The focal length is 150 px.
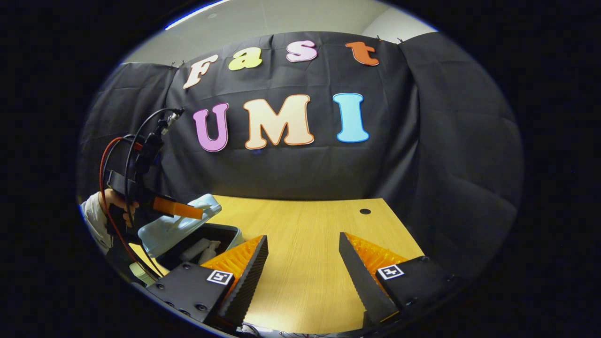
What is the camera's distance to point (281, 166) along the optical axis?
80.7 cm

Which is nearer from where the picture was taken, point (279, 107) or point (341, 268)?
point (341, 268)

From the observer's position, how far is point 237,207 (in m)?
0.76

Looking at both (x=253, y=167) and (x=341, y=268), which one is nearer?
(x=341, y=268)

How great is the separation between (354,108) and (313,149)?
35.3cm

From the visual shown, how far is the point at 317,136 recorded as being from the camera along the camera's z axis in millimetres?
765

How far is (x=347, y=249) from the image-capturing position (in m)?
0.12

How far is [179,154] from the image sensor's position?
32.19 inches

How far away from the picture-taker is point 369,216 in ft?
2.05

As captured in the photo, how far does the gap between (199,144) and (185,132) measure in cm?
19.2

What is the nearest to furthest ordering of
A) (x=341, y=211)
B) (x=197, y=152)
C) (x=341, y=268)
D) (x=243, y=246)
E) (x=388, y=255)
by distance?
(x=388, y=255) < (x=243, y=246) < (x=341, y=268) < (x=341, y=211) < (x=197, y=152)

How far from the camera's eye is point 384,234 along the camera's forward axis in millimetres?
484

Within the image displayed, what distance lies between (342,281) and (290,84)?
3.375 ft

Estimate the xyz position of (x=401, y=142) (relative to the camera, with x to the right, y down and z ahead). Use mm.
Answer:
(583, -196, 719)

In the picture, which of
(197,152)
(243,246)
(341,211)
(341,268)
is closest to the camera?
(243,246)

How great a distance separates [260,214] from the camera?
0.69 meters

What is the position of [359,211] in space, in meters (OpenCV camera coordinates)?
(0.288, 0.218, 0.681)

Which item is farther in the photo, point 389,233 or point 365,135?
point 365,135

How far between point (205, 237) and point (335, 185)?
697 mm

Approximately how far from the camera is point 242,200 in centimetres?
84.8

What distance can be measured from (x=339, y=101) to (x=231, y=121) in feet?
2.08

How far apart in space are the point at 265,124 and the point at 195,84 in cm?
75.7

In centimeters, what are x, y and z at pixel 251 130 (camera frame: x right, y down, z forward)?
(-27.4, -26.7, 77.3)
